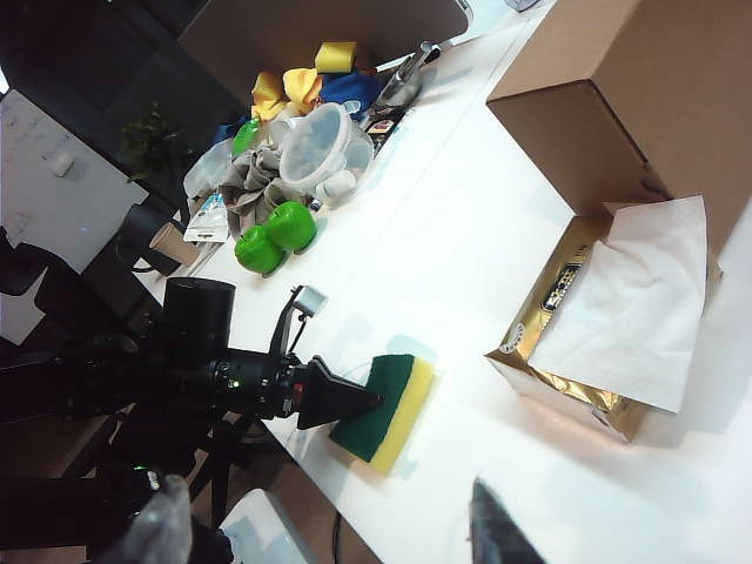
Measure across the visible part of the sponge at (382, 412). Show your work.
Real size ≈ 10.3 cm
Edge pixels: (357, 456), (414, 358)
Size in pixels = sqrt((414 - 357)^2 + (456 - 358)^2) = 113 px
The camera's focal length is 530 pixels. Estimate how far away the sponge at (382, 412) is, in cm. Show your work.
Depth = focal length * real size / size in pixels = 530 * 10.3 / 113 = 48.3 cm
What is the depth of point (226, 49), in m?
1.45
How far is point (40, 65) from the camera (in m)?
3.28
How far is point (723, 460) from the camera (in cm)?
29.7
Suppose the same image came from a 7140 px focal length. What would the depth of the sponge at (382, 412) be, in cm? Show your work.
Depth = focal length * real size / size in pixels = 7140 * 10.3 / 113 = 650.8 cm
